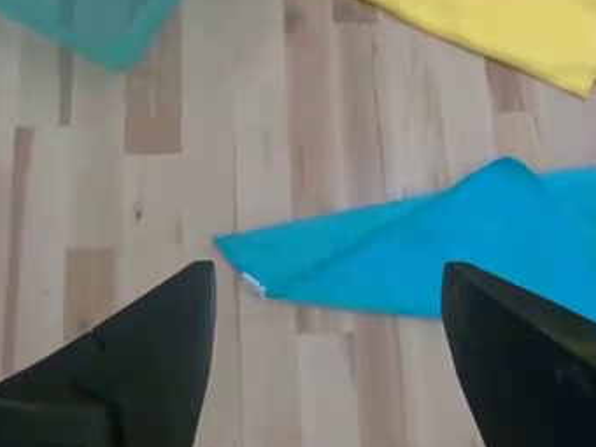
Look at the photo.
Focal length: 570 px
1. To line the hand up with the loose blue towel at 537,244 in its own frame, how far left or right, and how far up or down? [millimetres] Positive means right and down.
[200, 149]
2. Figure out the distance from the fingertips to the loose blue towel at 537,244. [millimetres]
401
